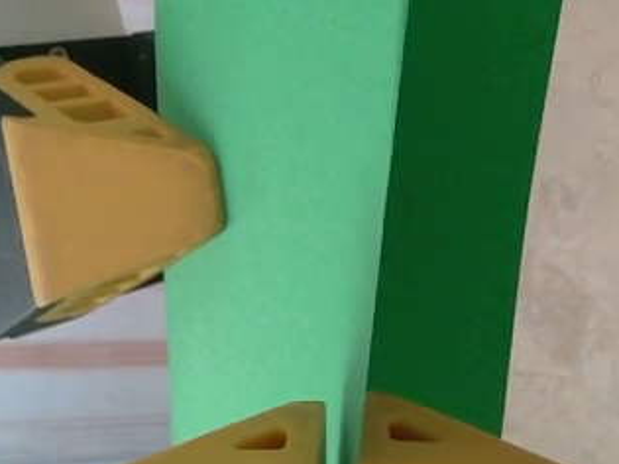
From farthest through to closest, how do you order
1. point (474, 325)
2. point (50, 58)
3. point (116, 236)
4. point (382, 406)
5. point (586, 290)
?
point (586, 290) → point (50, 58) → point (116, 236) → point (474, 325) → point (382, 406)

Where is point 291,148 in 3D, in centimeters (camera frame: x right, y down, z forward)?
(-0.2, -1.2, 10.8)

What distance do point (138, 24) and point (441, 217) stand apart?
661mm

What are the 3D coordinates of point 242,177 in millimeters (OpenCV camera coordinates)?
(-11, -9, 125)

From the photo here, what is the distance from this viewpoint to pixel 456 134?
0.329 ft

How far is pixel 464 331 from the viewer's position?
0.374ft

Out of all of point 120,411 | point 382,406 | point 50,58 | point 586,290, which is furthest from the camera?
point 120,411

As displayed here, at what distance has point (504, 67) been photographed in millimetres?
95

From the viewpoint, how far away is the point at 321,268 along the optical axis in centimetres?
10.5

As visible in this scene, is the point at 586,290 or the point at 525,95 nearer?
the point at 525,95

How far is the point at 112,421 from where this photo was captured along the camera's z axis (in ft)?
2.77

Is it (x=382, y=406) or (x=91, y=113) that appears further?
(x=91, y=113)

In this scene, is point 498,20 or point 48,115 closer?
point 498,20

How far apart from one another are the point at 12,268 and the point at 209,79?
2.11 inches

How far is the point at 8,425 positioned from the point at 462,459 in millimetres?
816

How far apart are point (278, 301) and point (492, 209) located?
37 mm

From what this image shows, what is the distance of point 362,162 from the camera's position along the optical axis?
9.1 cm

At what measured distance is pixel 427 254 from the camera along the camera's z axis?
109 mm

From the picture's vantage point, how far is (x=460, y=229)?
0.11 meters

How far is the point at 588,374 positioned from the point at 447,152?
0.27 meters

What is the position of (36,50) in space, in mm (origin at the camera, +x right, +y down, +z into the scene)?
(-66, -44, 185)

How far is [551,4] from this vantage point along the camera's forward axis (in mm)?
90

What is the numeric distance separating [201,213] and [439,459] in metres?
0.07
